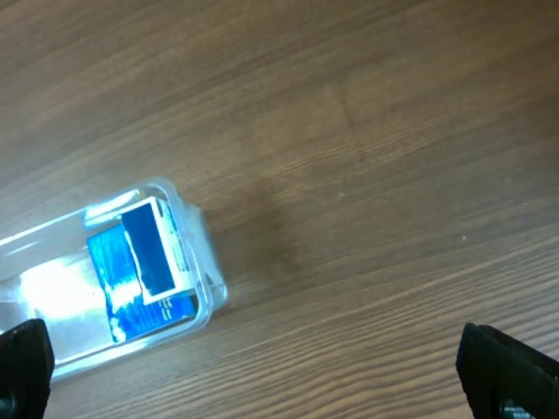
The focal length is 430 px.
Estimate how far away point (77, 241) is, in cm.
47.6
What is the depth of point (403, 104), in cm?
42.6
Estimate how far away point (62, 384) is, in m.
0.454
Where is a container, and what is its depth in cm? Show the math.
Pixel: (32, 278)
Edge pixels: (19, 234), (71, 375)
Size in pixels = √((71 - 19)² + (375 - 234)²) = 150 px
Actual size ≈ 17.0 cm
Distance from the camera = focal length · actual size / size in pixels = 430 · 17.0 / 150 = 48.7 cm
